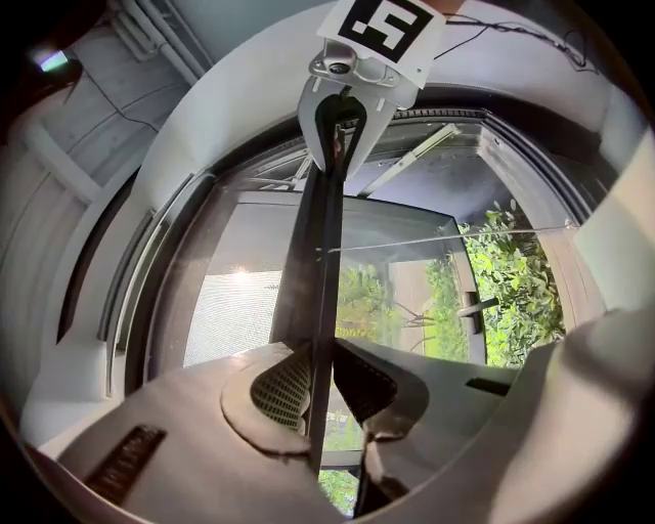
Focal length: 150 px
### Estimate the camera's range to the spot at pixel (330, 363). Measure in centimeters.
10.0

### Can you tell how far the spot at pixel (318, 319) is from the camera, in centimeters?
10.9

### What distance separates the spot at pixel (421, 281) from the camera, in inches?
15.3

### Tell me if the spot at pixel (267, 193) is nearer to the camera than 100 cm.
yes

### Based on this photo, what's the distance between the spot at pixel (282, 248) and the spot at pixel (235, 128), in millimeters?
372

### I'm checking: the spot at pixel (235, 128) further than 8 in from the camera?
yes

